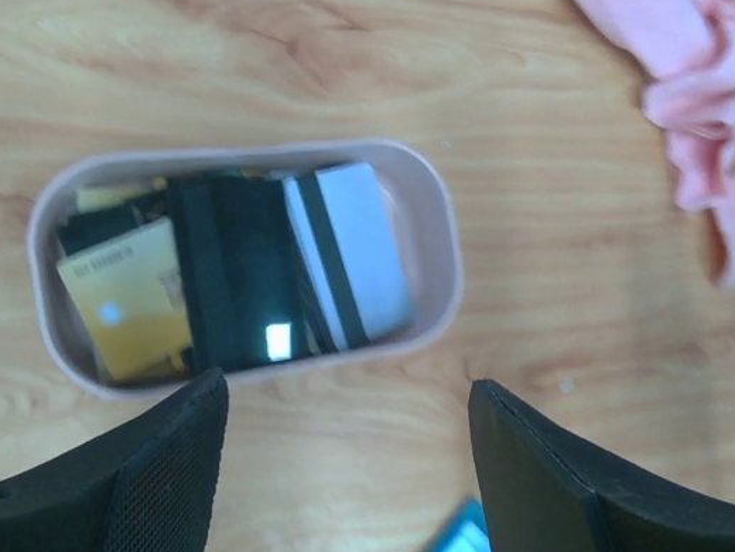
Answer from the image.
width of the gold card located at 126,300 less than 0.03 m?
Answer:
no
Look at the tray located at 444,258: is the gold card located at 126,300 to its left or its right in the photo?
Answer:
left
Pretend the robot grabs the white-grey card located at 356,251 and brings it to the gold card located at 126,300. Does the gripper carry it left or right in the frame?
Answer:
left
For the gold card located at 126,300 to reach the location of the black card located at 236,272, what distances along the camera's left/right, up/down and forward/back are needed? Give it in m. Use signs: + is right and down and forward.
Answer:
[0.046, -0.013, 0.008]
